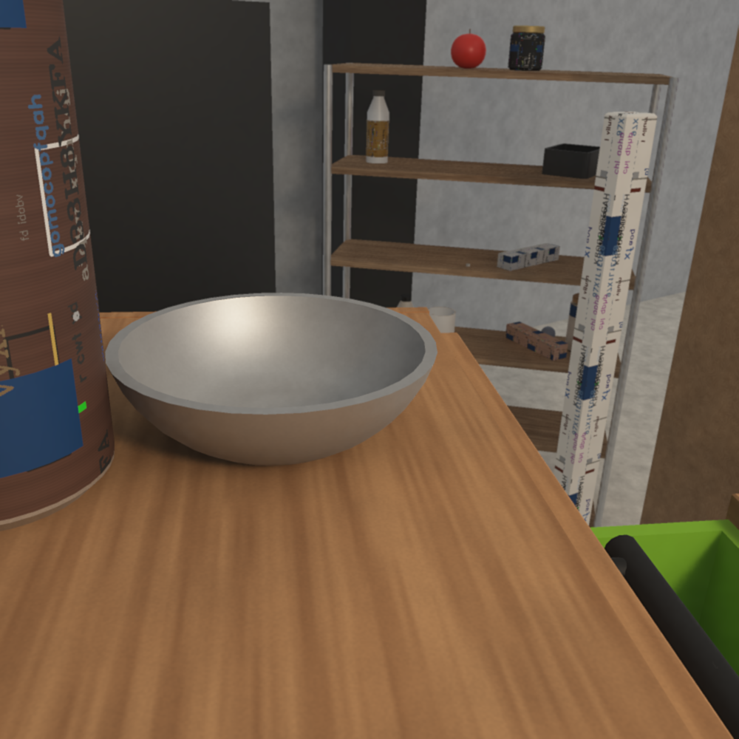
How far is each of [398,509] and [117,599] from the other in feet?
0.20

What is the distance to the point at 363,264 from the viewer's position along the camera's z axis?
75.67 inches

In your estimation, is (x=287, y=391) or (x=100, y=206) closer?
(x=287, y=391)

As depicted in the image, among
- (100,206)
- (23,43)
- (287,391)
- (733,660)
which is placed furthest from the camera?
(100,206)

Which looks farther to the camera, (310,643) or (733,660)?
(733,660)

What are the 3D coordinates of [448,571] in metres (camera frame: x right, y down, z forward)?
(0.016, 0.040, 0.152)

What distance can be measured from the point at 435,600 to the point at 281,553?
0.109ft

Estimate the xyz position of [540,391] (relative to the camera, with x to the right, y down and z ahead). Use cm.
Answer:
(65.3, 8.3, 292.3)

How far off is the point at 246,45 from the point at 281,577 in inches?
34.94

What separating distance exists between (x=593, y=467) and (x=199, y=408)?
148.2 centimetres

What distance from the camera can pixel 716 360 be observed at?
1211mm

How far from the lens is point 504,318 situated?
3462mm

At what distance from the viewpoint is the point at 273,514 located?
0.553 ft

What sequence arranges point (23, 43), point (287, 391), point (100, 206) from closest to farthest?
point (23, 43) < point (287, 391) < point (100, 206)

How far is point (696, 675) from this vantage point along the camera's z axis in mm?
183

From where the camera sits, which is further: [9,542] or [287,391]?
[287,391]

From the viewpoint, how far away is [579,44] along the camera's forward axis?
10.328 ft

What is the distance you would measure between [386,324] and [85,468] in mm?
91

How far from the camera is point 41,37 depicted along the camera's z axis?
0.14m

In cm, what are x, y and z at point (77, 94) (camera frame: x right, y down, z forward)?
(-32.0, -30.3, 84.1)

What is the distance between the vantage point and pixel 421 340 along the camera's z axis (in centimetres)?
20.1

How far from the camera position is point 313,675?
126mm

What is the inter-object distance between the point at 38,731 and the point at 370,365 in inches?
5.02
